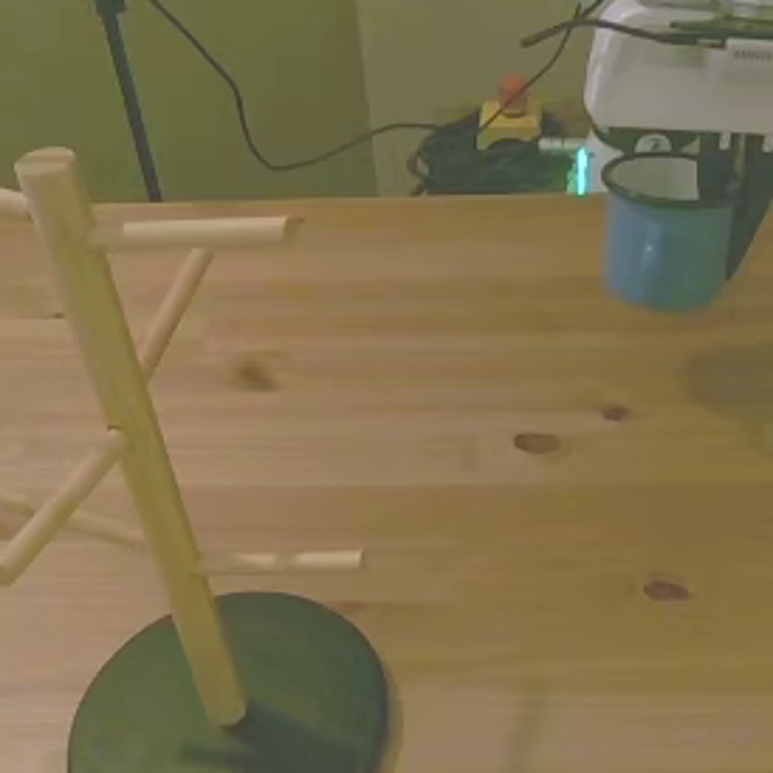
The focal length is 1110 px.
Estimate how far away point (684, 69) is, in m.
0.655
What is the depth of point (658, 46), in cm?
65.2
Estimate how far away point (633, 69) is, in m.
0.654
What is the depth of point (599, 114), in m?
0.664
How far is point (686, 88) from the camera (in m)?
0.659
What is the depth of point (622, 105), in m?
0.661
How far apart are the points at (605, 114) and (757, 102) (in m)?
0.091
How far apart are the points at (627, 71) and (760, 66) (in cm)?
7.9
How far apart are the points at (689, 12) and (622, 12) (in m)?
0.038
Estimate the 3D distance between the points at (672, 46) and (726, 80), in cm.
3.8
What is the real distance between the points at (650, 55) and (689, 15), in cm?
3.4
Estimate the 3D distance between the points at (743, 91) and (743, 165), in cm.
4.8
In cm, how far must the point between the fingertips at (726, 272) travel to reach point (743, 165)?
7.6
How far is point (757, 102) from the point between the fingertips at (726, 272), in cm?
11.7
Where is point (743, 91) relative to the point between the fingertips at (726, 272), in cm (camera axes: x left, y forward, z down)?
0.3, -6.2, -10.7
